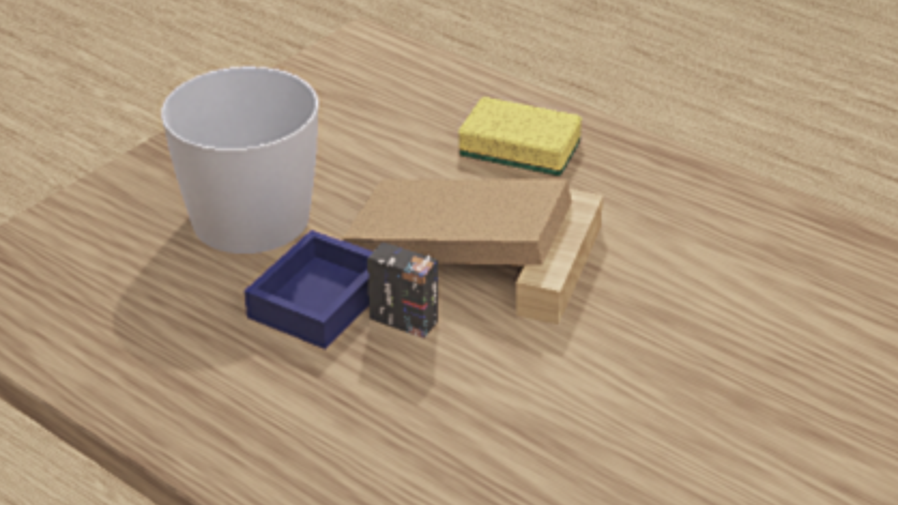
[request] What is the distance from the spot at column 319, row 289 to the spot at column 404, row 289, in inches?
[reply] Around 3 in.
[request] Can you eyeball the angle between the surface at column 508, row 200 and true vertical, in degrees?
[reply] Around 77°.
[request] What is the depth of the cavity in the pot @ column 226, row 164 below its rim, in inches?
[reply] Around 4 in.
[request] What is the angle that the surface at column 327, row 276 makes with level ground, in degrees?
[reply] Around 1°.
